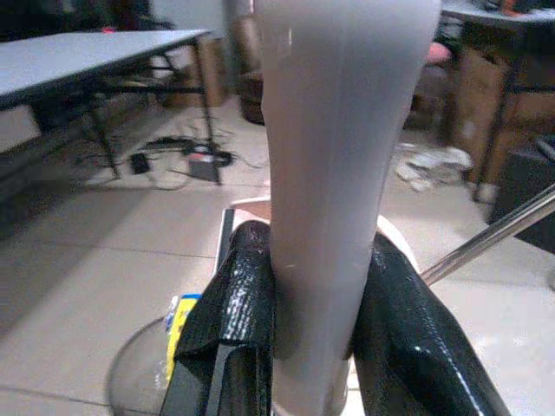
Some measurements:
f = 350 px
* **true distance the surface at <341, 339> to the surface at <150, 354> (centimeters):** 74
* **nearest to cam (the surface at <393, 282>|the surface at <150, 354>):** surface at <393, 282>
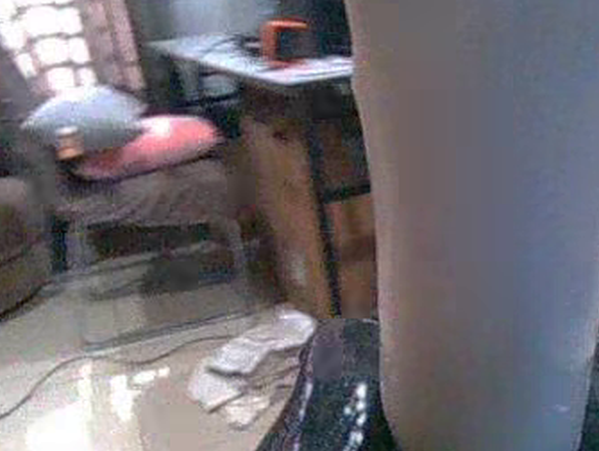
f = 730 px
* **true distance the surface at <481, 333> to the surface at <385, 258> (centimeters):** 1
